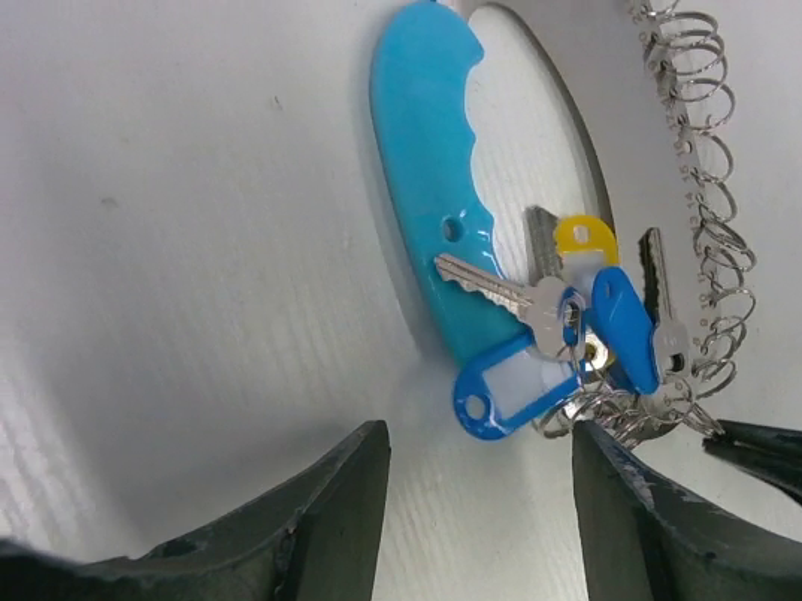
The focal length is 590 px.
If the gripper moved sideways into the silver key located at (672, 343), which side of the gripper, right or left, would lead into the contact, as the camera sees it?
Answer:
right
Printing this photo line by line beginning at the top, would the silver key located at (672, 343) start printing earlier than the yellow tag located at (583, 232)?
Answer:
no
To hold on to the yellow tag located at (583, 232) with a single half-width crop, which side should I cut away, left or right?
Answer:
left
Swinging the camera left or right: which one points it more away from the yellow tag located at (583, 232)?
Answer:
left
